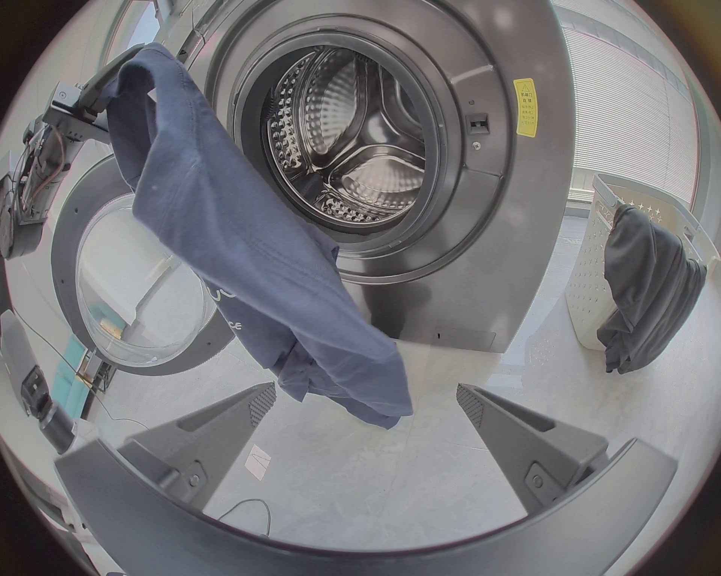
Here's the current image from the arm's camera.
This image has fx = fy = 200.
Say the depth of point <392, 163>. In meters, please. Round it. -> 0.45 meters
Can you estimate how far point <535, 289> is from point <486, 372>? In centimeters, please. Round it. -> 25 centimeters
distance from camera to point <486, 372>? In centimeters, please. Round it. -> 38 centimeters
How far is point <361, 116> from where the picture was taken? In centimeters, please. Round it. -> 37 centimeters
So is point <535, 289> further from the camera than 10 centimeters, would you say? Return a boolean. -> true
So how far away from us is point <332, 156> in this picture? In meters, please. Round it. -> 0.49 meters
